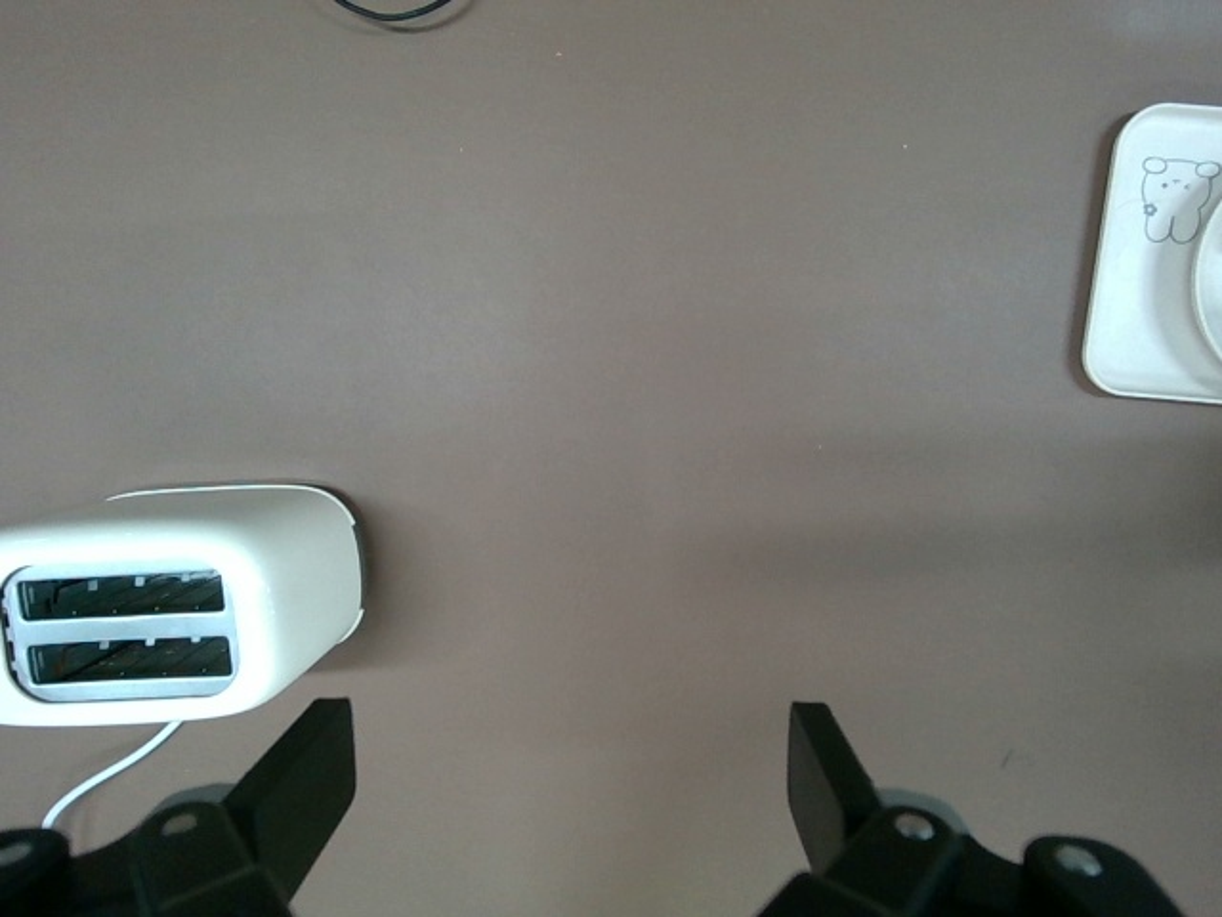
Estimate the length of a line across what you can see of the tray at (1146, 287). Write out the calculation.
Actual span: about 22.3 cm
Edges: (1151, 107), (1151, 398)
Span in the image = 398 - 107 = 291 px
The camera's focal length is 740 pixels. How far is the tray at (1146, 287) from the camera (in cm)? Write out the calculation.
Depth = focal length * actual span / span in the image = 740 * 22.3 / 291 = 56.7 cm
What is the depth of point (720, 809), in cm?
63.2
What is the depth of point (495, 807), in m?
0.63
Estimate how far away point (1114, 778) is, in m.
0.63
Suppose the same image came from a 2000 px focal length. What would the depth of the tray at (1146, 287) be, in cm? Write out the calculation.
Depth = focal length * actual span / span in the image = 2000 * 22.3 / 291 = 153.3 cm
